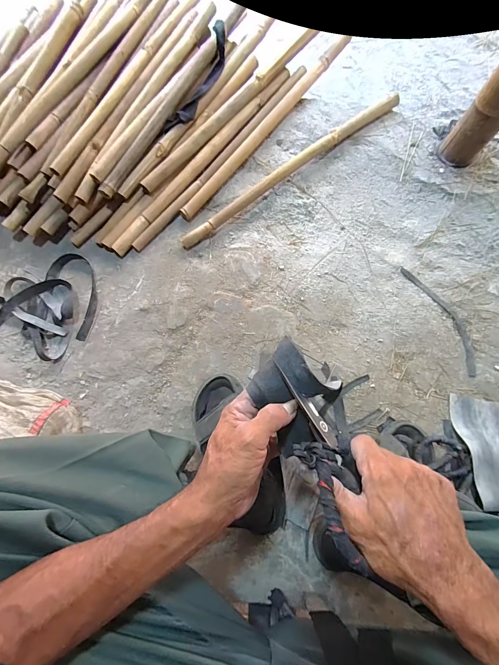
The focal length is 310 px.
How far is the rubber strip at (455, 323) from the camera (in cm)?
67.0
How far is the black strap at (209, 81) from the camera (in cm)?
76.2
